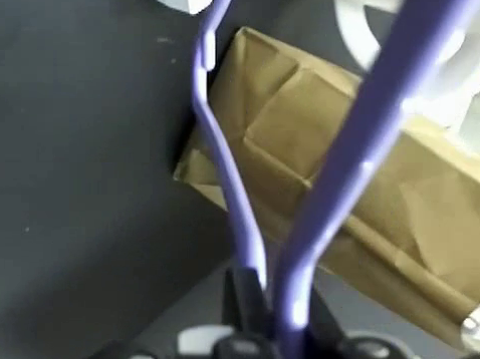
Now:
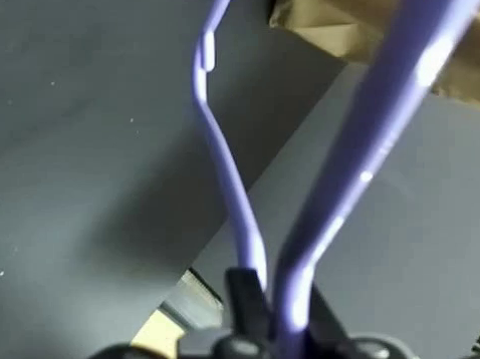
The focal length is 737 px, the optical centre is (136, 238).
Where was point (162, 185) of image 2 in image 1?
[56, 294]
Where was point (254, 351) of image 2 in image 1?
on the gripper
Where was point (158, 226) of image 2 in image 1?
[50, 331]
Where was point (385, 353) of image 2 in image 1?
on the gripper
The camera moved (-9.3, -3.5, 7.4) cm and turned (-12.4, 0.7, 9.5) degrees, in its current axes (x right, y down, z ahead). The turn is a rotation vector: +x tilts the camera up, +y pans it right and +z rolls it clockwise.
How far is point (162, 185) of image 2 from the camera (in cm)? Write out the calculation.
Same point in image 1: (56, 294)
Lens distortion: small
Corrected for the turn = (56, 294) rotated by (12.4, -0.7, -9.5) degrees = (44, 148)
Disparity in x = 44 - 162 = -118 px
Pixels from centre = 44 - 136 = -92 px
Depth = (focal length · move right - pixels from centre · move ahead) / disparity = (737 · (-9.3) - (-92) · 7.4) / (-118) = (-6854.1 - (-680.8)) / (-118) = -6173.3 / (-118) = 52.3 cm
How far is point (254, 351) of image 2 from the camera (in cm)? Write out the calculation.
Same point in image 1: it moves with the camera, so can't triangulate
Depth by eye ≈ 12.6 cm
